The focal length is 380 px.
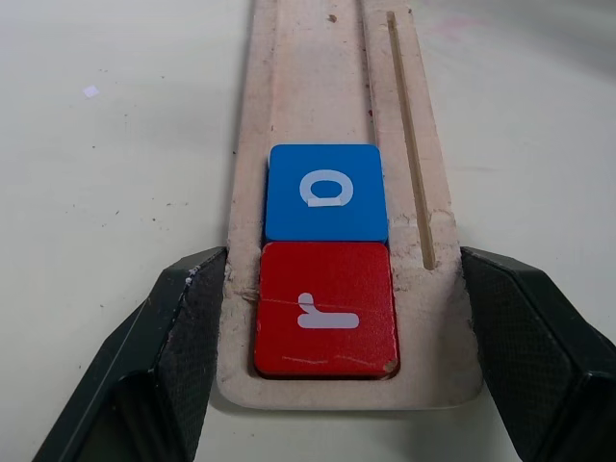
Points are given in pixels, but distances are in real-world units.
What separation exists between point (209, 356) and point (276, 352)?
0.015 metres

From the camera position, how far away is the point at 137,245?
0.361 ft

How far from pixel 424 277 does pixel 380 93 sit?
67 mm

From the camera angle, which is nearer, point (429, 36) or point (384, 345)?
point (384, 345)

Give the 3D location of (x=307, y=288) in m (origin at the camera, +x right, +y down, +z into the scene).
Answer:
(0.000, 0.013, 0.090)

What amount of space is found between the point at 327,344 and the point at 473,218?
61 millimetres

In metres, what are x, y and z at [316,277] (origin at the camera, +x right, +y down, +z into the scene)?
(0.002, 0.011, 0.091)

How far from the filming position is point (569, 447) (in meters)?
0.064

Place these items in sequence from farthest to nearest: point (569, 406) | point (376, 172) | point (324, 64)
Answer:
point (324, 64) > point (376, 172) > point (569, 406)

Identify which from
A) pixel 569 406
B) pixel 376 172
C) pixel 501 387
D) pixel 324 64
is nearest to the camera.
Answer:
pixel 569 406

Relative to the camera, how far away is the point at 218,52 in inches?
5.99

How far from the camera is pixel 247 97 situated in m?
0.127

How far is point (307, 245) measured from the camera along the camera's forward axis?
95mm

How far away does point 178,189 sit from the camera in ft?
0.393

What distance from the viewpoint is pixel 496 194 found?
11.6cm

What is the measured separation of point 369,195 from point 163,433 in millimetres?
70

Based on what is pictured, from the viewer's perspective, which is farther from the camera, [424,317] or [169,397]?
[424,317]

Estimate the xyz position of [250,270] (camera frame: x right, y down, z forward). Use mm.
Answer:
(-15, 10, 96)

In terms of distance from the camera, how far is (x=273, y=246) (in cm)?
9.5

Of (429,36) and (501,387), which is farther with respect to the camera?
(429,36)

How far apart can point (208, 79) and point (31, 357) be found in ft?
0.355

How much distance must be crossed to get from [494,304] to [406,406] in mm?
30

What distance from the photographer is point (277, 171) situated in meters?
0.105
